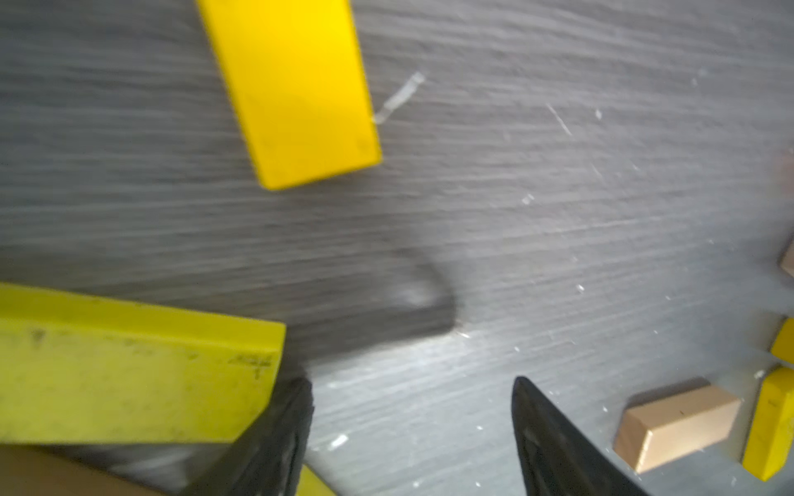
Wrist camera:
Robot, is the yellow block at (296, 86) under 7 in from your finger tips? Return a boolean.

true

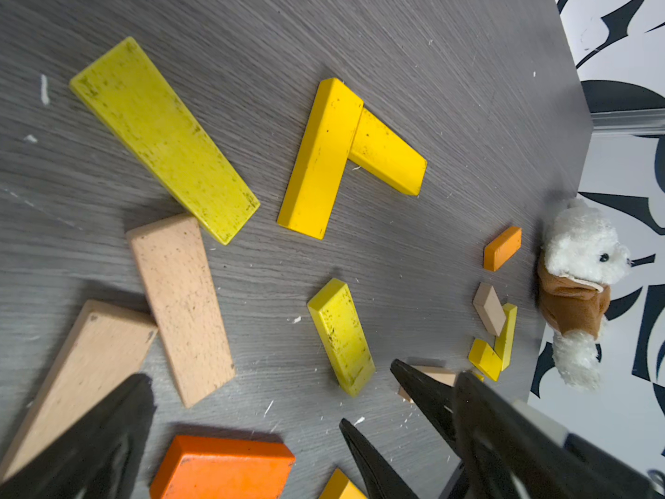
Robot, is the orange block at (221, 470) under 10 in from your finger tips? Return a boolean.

true

